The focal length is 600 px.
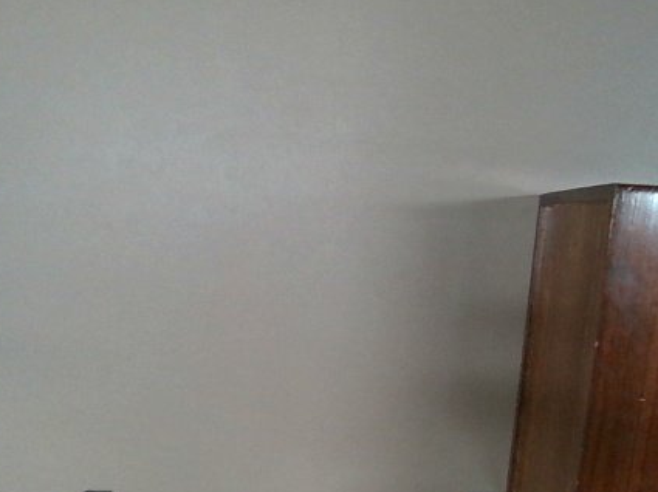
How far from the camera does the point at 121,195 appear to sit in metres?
0.67

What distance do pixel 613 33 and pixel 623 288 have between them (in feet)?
1.04

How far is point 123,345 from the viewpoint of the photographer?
2.228 ft

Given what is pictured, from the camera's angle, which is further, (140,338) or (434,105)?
(140,338)

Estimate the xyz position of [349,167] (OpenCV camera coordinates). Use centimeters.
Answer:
(2.1, -8.1, 64.6)

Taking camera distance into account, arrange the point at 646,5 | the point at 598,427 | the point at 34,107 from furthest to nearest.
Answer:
1. the point at 34,107
2. the point at 646,5
3. the point at 598,427

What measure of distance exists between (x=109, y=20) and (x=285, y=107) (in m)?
0.21

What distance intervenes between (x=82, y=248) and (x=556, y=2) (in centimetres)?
56.5

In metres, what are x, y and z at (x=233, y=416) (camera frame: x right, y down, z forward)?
(-0.110, 0.196, 0.670)

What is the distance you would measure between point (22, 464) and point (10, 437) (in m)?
0.04

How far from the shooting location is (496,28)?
624 mm

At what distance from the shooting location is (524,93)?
0.62 meters

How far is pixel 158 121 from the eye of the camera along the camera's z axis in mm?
663

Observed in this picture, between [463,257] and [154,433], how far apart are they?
1.330 ft

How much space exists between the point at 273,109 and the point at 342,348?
268 mm

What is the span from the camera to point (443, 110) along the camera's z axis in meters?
0.63

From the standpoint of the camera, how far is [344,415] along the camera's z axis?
657mm

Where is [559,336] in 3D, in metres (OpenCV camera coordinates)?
(0.199, 0.079, 0.513)

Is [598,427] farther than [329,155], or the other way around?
[329,155]

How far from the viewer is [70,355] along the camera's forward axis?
2.250 feet

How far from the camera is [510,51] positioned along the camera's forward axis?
0.62 meters

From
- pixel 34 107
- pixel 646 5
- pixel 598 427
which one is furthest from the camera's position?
pixel 34 107

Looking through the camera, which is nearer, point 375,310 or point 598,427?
point 598,427
